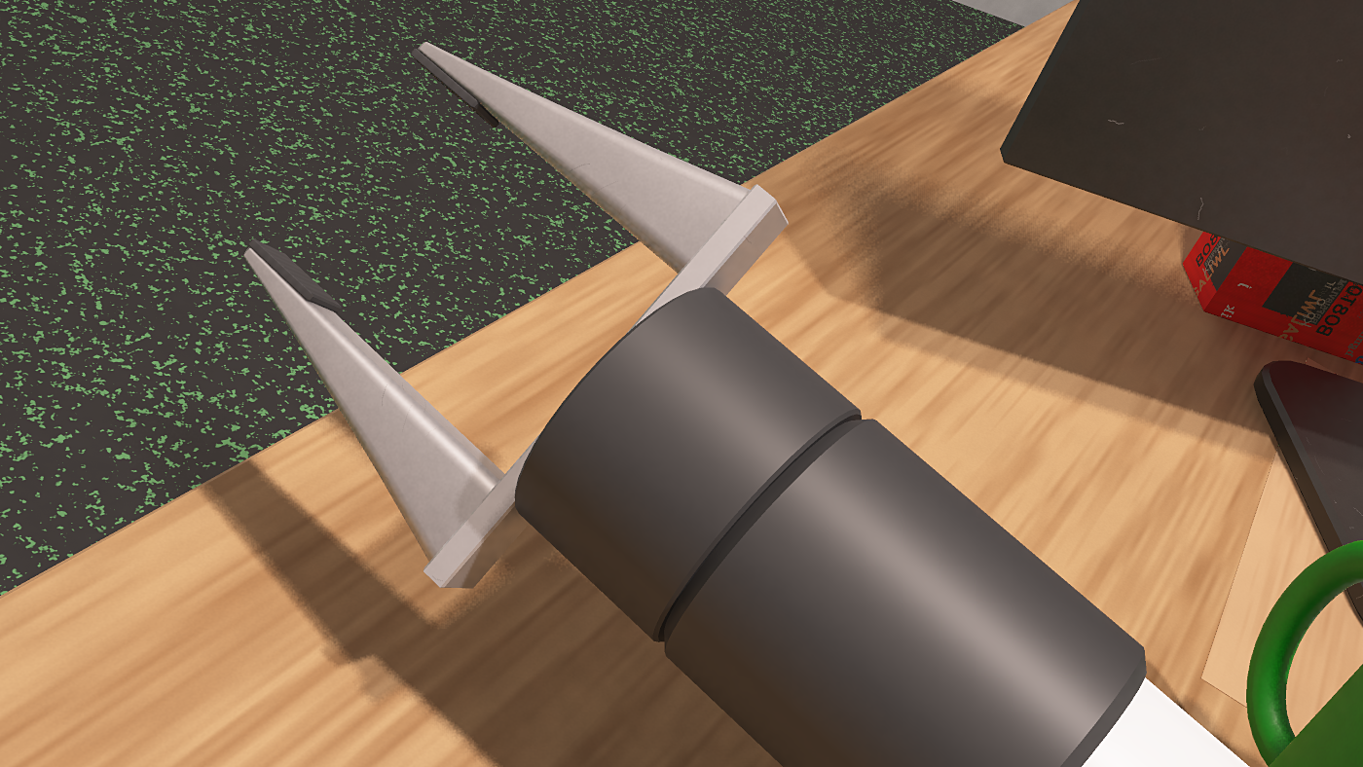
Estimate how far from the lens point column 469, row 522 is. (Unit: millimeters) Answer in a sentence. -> That's 301 mm.
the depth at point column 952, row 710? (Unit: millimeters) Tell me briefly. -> Maybe 255 mm.
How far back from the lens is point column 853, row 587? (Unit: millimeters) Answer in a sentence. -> I'd say 261 mm.
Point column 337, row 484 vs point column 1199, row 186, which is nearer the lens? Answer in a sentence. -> It's point column 337, row 484.
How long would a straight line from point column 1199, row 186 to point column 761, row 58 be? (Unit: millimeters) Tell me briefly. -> Approximately 2521 mm.
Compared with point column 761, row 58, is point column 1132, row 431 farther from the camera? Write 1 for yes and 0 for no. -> 0
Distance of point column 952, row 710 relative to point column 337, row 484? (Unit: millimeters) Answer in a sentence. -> It comes to 185 mm.
